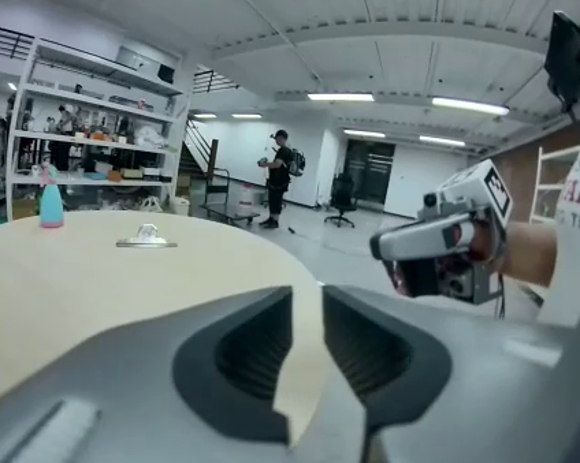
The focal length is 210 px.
The clip at (145, 238) is at a depth of 563 millimeters.
Measured from the camera, the farther of pixel (300, 344) and pixel (360, 60) is pixel (360, 60).
The range from the camera to pixel (348, 208) is 4338 millimeters.
Measured in 3D, the distance from pixel (360, 60) to the clip at (145, 238) is 3297 millimeters.
The estimated distance from pixel (300, 344) to pixel (147, 306) is 286 millimeters.
The camera depth at pixel (383, 36) is 1392 millimeters.
